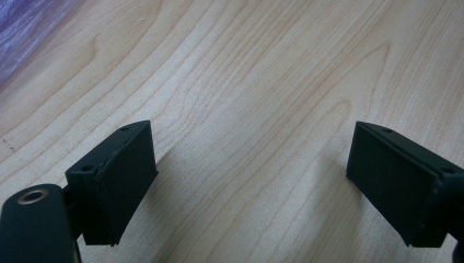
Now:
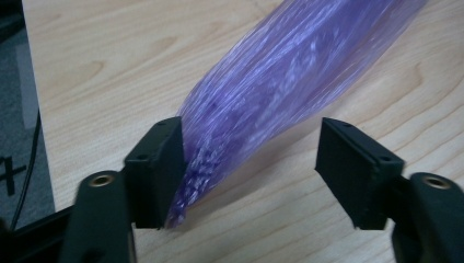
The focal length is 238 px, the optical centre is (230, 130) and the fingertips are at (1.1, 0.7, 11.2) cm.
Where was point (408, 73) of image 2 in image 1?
[82, 51]
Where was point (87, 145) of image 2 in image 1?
out of view
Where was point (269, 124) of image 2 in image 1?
out of view
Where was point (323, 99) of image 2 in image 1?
out of view
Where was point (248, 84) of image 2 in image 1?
out of view
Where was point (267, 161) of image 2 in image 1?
out of view
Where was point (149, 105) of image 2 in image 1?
out of view
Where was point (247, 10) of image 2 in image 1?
out of view
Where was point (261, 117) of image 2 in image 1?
out of view
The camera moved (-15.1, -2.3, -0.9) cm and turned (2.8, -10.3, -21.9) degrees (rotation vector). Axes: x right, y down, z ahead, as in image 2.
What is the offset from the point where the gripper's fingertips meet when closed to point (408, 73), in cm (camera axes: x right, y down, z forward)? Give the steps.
Match in image 1: (82, 51)
Lens distortion: small
Without the rotation = (82, 51) rotated by (-2.8, 10.3, 21.9) degrees = (170, 32)
Shift in x = 170 − 408 = -238 px
Pixels from centre = 170 − 230 = -60 px
Depth = (focal length × move right − pixels from centre × move ahead) ÷ shift = (238 × (-15.1) − (-60) × (-0.9)) ÷ (-238) = (-3593.8 − 54) ÷ (-238) = -3647.8 ÷ (-238) = 15.3 cm
Right of the camera ≈ 11.6 cm
Down from the camera ≈ -3.7 cm
From the fingertips = (right, down, depth) − fingertips = (11.6, -3.7, 15.3) − (1.1, 0.7, 11.2) = (10.5, -4.4, 4.1) cm
Between the fingers? no
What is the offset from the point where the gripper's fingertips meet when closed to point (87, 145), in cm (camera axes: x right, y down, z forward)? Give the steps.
Match in image 1: out of view, so can't triangulate
Estimated depth ≈ 12.5 cm
Right of the camera = (x − centre x) × depth ÷ focal length = (87 − 230) × 12.5 ÷ 238 = -7.5 cm
Down from the camera = (y − centre y) × depth ÷ focal length = (145 − 130) × 12.5 ÷ 238 = 0.8 cm
From the fingertips = (right, down, depth) − fingertips = (-7.5, 0.8, 12.5) − (1.1, 0.7, 11.2) = (-8.6, 0.1, 1.3) cm
Between the fingers? no
